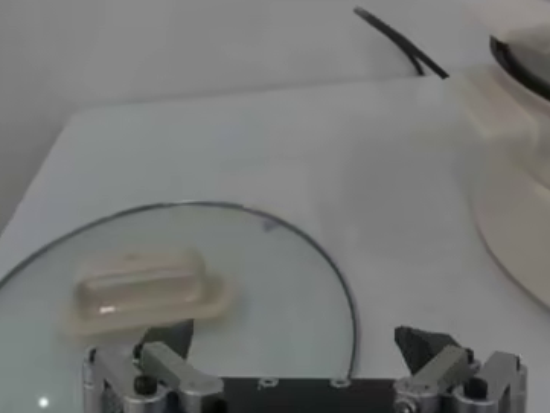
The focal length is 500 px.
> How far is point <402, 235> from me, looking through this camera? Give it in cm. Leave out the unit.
42.0
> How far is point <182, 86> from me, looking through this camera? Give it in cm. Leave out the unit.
64.2
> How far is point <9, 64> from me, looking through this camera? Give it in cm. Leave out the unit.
60.6
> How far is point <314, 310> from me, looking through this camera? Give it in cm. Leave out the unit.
35.5
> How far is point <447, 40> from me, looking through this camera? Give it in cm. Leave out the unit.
63.2
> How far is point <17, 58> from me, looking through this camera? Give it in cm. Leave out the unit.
60.4
